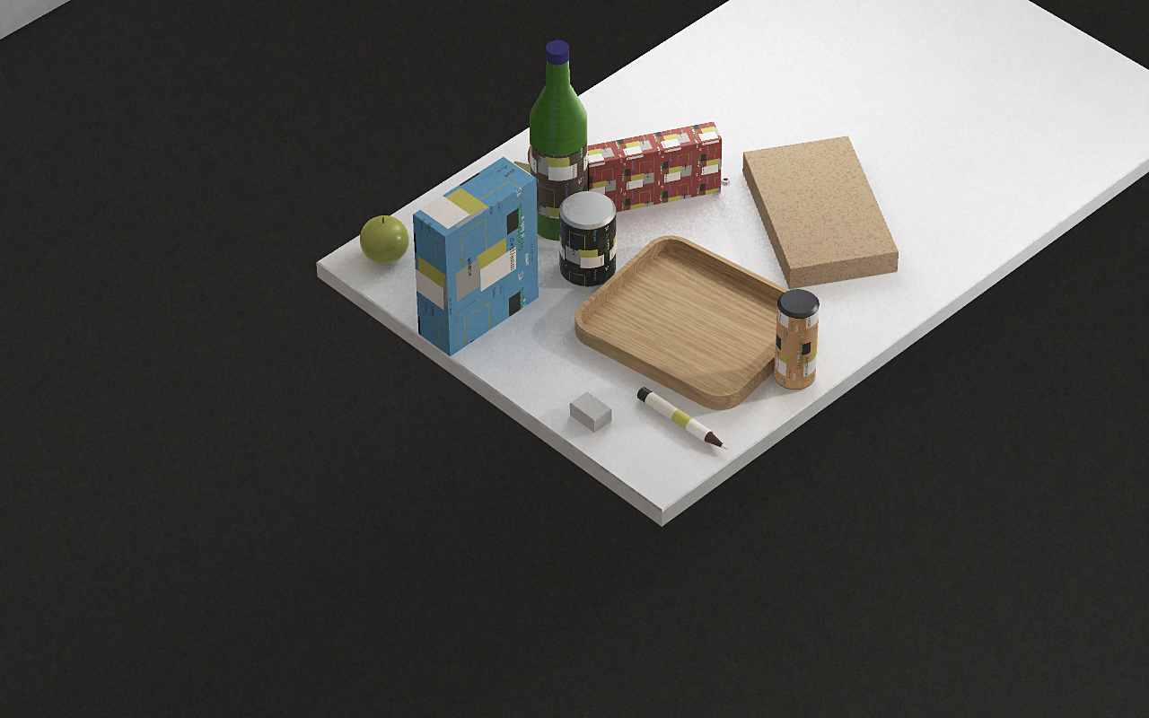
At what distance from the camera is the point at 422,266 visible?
4.64 metres

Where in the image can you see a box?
[657,166]

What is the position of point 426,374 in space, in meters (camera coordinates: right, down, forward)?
(-0.228, 0.024, 5.617)

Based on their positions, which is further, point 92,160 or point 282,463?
point 92,160

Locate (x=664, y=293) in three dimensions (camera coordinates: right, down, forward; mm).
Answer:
(119, -86, 4788)

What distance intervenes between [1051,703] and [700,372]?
825 millimetres

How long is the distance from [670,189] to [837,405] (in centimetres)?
76.9

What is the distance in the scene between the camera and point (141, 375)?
5619 millimetres

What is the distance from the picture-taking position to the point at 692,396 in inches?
182.81

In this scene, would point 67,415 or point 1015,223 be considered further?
point 67,415

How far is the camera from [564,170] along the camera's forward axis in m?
4.78

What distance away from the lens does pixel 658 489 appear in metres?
4.54

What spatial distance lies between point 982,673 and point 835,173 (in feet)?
2.56

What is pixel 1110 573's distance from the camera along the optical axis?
17.417 ft

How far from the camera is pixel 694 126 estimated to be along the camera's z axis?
4.89 metres

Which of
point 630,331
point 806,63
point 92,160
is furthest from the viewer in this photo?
point 92,160

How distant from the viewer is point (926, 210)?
4908 millimetres

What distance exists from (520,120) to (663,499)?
1642mm
